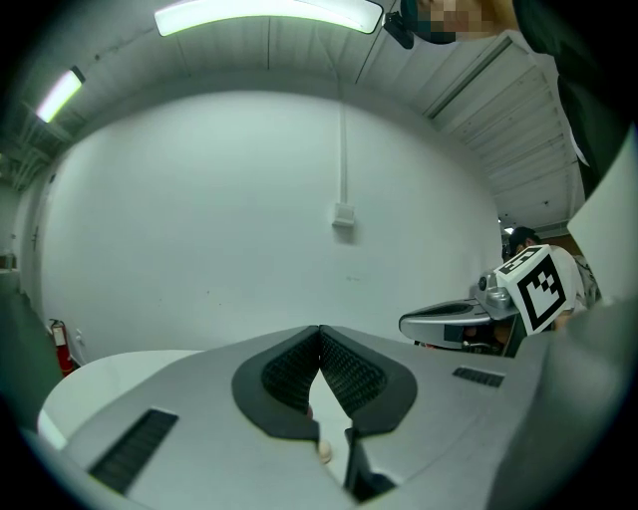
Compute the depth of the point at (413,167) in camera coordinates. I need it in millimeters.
It's roughly 822 millimeters from the lens.
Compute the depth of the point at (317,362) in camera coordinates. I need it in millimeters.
It's roughly 96 millimeters from the lens.
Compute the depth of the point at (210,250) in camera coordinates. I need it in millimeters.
It's roughly 541 millimeters from the lens.
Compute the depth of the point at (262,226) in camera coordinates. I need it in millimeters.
It's roughly 595 millimeters from the lens.
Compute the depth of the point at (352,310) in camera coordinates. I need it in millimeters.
It's roughly 625 millimeters from the lens.
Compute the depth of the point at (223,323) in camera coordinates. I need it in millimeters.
It's roughly 515 millimeters from the lens.
